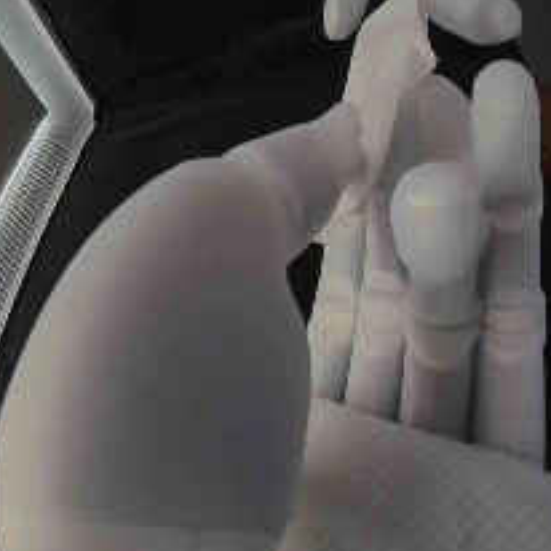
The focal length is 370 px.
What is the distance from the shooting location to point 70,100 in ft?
4.569

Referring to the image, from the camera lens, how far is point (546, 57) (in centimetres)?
38.8

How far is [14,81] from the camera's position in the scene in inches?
44.40

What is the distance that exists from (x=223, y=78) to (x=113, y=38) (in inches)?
20.51

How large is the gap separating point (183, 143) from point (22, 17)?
33.92 inches

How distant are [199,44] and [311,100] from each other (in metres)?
0.547

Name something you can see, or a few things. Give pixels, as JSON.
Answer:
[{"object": "mask", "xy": [391, 84]}]

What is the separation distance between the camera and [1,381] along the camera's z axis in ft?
3.432

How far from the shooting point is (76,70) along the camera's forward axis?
1388 millimetres

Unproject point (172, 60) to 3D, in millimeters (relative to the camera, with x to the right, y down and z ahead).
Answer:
(-415, -689, 1313)

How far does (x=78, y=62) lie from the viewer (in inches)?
54.69

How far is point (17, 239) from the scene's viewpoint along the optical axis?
1206 mm

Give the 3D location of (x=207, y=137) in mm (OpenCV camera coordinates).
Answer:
(-223, -359, 1131)

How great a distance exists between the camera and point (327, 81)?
1013 millimetres
